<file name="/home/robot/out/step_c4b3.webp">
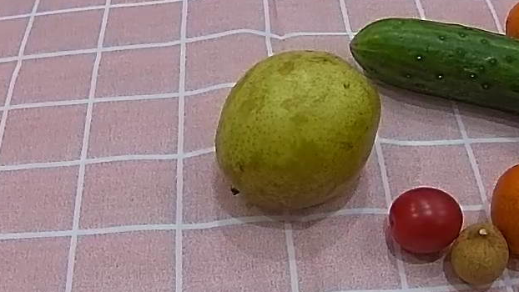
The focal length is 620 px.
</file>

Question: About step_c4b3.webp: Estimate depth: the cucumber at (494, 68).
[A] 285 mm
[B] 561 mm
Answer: A

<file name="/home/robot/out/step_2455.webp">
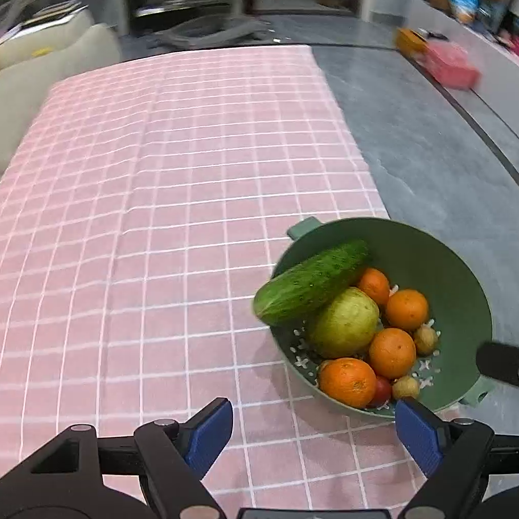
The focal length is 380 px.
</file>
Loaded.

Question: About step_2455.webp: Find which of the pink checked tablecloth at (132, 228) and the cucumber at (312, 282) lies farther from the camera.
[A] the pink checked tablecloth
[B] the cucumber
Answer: A

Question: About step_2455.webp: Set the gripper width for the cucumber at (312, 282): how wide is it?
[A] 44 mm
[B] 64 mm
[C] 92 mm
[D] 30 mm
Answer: A

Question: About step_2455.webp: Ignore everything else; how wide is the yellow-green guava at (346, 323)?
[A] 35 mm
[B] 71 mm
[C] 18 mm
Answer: B

